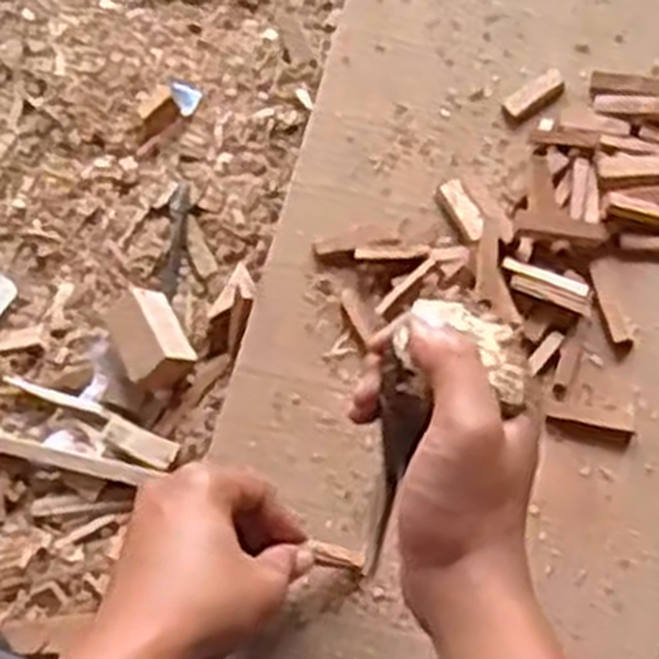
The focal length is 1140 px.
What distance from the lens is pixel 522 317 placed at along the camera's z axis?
0.662m

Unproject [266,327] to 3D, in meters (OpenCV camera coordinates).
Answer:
(-0.037, -0.001, 0.676)

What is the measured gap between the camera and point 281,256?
0.689 meters

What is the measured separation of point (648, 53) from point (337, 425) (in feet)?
1.057

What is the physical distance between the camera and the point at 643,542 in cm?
62.9

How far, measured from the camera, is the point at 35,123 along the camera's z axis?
2.599 ft

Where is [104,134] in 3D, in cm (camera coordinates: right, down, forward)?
(-15.6, -13.6, 78.9)

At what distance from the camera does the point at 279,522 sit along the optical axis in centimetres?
59.3

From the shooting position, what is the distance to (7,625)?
67.2 centimetres

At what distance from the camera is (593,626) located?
24.27 inches

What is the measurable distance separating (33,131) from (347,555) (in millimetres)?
378

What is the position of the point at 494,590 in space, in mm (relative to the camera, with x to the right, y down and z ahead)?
(60, 95, 418)

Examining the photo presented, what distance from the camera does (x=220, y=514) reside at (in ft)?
1.807

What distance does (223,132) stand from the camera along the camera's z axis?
778 mm
